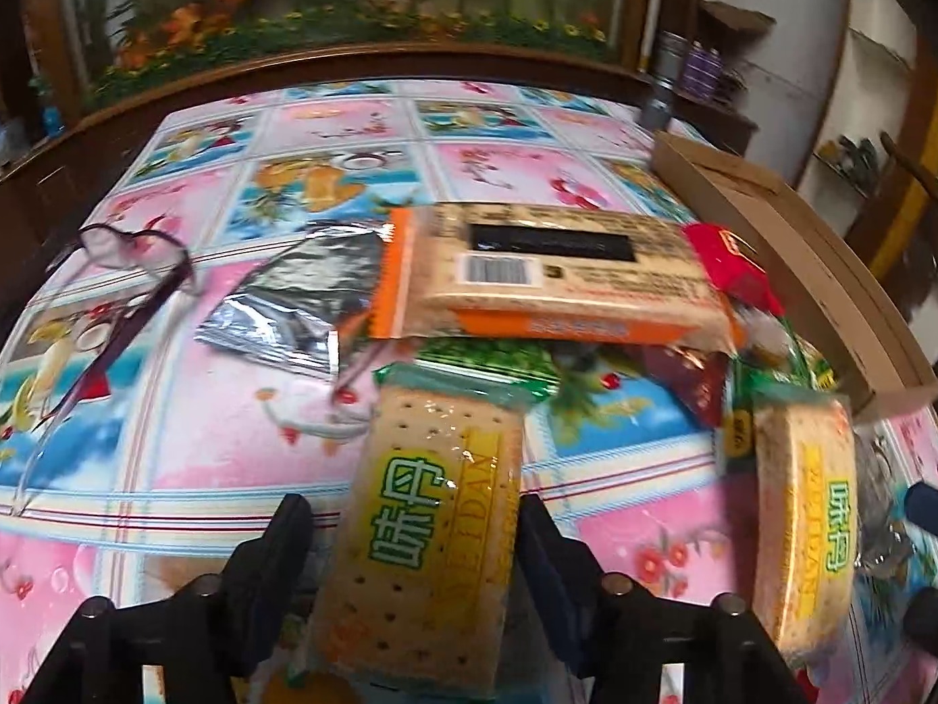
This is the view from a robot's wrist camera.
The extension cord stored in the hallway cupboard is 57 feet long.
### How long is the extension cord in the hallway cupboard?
The extension cord is 57 feet long.

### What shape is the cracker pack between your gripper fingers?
It is roughly rectangular.

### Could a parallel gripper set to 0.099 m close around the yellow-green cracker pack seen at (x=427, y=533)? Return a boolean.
True

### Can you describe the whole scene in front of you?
I see a table covered with a colourful cloth printed in squares, with several wrapped snacks, a silver packet and a pair of glasses lying on it. A brown cardboard box sits on the right side, and there is a wood-framed panel with plants and flowers at the back. Dark gripper fingers are on either side of a pack of crackers at the front.

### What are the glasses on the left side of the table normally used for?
They are normally worn over the eyes to help someone see more clearly.

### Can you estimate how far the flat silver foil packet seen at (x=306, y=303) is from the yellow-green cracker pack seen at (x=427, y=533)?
About 0.097 m

